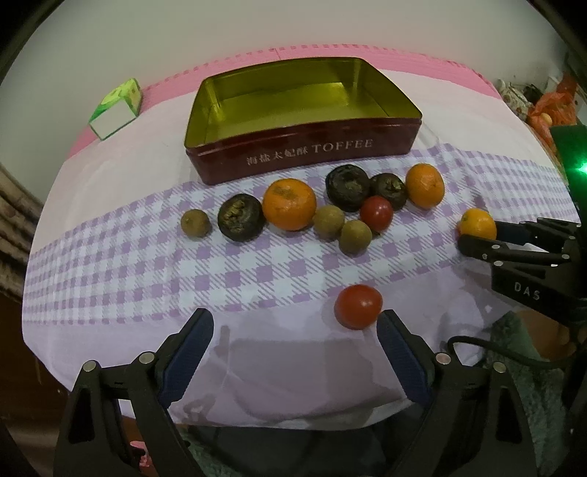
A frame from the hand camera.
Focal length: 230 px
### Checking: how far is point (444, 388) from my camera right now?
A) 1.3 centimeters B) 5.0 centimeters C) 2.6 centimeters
B)

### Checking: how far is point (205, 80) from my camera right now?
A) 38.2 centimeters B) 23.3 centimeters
B)

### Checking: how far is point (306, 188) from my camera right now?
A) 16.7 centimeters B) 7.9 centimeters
A)

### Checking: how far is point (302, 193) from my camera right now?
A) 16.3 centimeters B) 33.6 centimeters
A)

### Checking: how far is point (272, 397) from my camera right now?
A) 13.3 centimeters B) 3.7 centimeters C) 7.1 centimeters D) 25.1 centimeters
A)

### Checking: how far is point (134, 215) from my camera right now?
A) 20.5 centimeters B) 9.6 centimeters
A)

